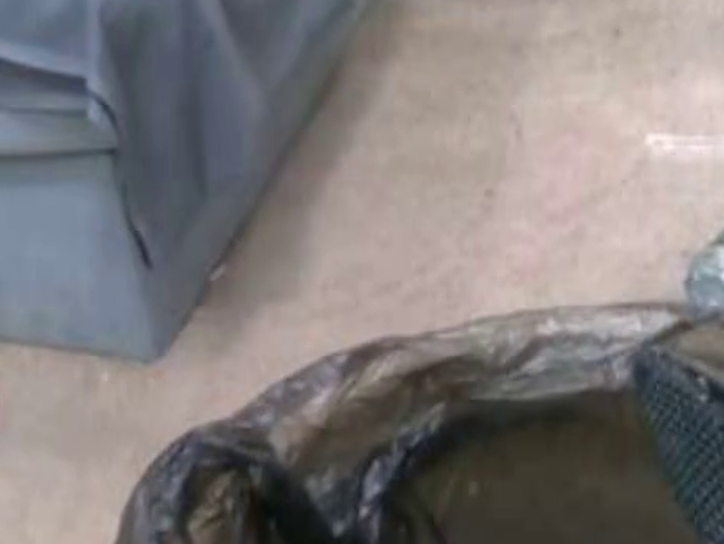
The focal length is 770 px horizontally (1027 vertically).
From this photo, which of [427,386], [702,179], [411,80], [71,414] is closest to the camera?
[427,386]

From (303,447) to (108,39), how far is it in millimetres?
409

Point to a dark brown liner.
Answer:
(431, 533)

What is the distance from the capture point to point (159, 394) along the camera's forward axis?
2.336 ft

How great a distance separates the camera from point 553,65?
1095 millimetres

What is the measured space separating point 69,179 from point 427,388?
0.525 metres

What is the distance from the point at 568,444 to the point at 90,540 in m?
0.448

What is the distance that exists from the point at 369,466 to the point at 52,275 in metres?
0.589

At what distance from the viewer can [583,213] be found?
84.1 cm

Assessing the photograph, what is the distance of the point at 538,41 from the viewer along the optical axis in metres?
1.158

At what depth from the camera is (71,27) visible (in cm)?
58.0

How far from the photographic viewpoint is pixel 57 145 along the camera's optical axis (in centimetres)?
64.7

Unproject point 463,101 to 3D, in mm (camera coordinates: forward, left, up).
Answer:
(1055, -124, 165)

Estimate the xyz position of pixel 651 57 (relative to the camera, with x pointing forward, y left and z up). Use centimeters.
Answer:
(107.9, -36.3, 20.4)

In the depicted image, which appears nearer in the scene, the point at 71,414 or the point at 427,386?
the point at 427,386

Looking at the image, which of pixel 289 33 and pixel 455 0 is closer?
pixel 289 33

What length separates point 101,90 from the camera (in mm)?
568

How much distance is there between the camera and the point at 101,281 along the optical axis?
729 millimetres
